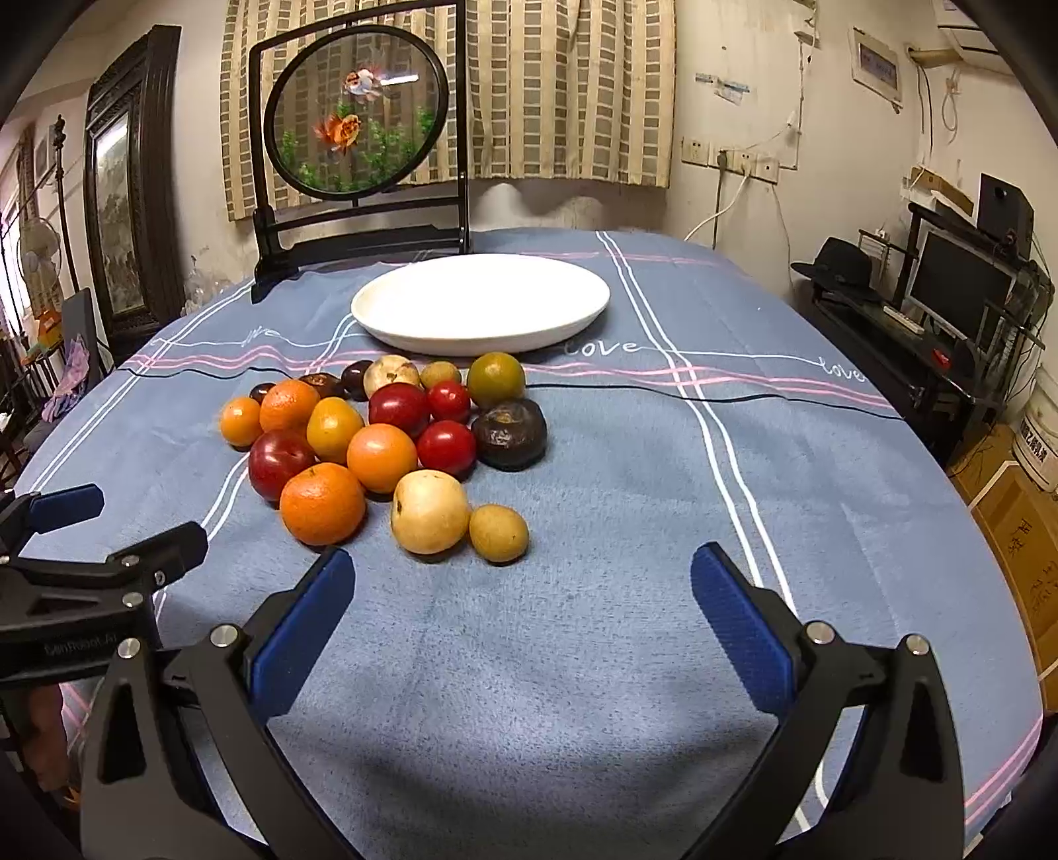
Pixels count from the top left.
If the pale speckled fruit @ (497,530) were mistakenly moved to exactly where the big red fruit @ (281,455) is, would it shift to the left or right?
Left.

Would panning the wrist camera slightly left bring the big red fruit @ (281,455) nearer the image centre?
Yes.

